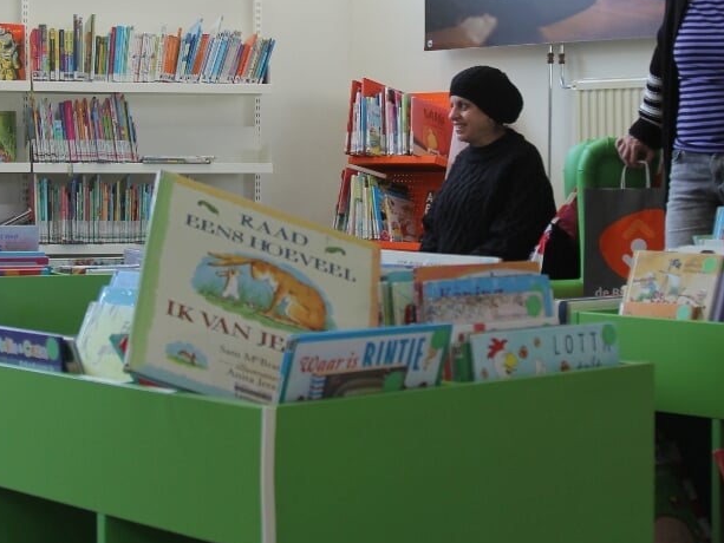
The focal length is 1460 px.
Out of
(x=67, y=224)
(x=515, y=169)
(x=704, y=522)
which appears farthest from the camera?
(x=67, y=224)

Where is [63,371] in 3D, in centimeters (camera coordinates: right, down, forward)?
(-40, 14, 196)

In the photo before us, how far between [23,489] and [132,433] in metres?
0.29

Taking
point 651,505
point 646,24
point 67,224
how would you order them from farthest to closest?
point 67,224
point 646,24
point 651,505

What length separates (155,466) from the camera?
1782 millimetres

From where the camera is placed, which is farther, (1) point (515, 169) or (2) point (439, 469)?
(1) point (515, 169)

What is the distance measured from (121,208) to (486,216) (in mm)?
2512

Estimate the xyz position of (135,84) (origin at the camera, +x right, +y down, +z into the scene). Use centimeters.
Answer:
(-101, -83, 643)

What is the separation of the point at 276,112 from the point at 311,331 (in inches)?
206

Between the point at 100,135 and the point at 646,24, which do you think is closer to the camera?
the point at 646,24

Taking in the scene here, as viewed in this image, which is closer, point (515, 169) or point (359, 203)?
point (515, 169)

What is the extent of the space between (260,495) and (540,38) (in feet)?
14.8

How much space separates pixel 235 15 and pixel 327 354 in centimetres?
544

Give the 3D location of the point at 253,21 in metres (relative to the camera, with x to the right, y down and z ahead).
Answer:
(-0.52, -1.20, 6.94)

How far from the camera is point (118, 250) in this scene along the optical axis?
650 cm

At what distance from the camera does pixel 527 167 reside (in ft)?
14.5

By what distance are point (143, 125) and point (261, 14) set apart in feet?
2.57

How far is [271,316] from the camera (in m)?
1.80

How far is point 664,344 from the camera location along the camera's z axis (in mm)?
2718

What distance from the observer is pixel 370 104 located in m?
6.32

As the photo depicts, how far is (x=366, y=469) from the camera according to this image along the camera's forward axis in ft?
5.61

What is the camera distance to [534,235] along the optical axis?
4400mm

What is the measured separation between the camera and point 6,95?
21.6 ft
